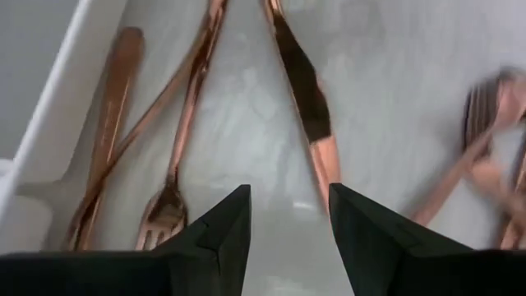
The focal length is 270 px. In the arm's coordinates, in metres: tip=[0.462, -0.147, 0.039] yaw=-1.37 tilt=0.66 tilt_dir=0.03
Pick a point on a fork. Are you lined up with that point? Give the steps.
Fork: pixel (168, 201)
Where the gripper would land if it went straight down: (274, 203)
Gap right in the image: about -0.055 m
Gap up in the image: about 0.000 m
Image right, in the arm's axes = (cos(yaw), sin(yaw)) = (cos(-1.37), sin(-1.37)) = (0.199, -0.980)
Image up, in the arm's axes = (-sin(yaw), cos(yaw)) = (0.980, 0.199)
Move = gap right * image right + gap up * image up = -0.055 * (0.199, -0.980) + 0.000 * (0.980, 0.199) = (-0.011, 0.054) m
Target = tip + move = (0.462, -0.147) + (-0.011, 0.054) = (0.451, -0.093) m
Distance to move = sqrt((-0.011)^2 + 0.054^2) = 0.055 m
Lined up (within 0.02 m)? 0.055 >= 0.02, so no
